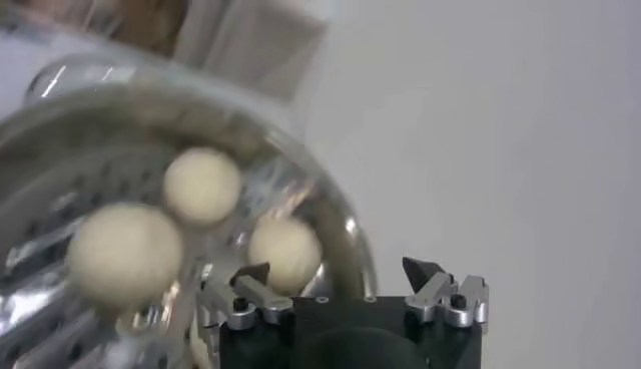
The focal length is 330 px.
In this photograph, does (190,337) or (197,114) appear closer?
(190,337)

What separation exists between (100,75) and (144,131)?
0.341 metres

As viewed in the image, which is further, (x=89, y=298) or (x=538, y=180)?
(x=538, y=180)

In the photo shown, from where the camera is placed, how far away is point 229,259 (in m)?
0.319

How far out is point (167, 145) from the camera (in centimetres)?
34.6

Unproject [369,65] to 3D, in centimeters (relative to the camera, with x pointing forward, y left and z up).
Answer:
(63.1, -8.8, 23.9)

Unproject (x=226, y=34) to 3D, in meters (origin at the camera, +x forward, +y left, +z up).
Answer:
(1.315, 0.385, 0.624)

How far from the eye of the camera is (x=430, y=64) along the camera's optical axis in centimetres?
51.8

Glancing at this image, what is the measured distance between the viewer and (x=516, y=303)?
37.7 centimetres

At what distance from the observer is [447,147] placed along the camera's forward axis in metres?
0.475

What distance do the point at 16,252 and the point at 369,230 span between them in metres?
0.456

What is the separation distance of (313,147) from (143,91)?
1.548 feet

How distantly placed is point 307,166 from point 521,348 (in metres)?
0.313

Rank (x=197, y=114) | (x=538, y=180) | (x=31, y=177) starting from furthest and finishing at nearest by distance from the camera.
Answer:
(x=538, y=180) > (x=197, y=114) > (x=31, y=177)

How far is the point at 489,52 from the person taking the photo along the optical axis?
17.40 inches

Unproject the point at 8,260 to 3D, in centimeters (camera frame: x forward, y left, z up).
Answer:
(22.4, 21.5, -4.8)

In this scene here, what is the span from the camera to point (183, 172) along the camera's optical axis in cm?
30.7

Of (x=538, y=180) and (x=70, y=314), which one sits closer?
(x=70, y=314)

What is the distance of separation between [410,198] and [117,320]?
0.407 meters

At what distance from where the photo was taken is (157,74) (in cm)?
63.2

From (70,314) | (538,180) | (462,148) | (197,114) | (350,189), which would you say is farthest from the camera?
(350,189)

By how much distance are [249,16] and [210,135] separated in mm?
972

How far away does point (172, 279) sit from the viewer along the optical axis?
0.843ft
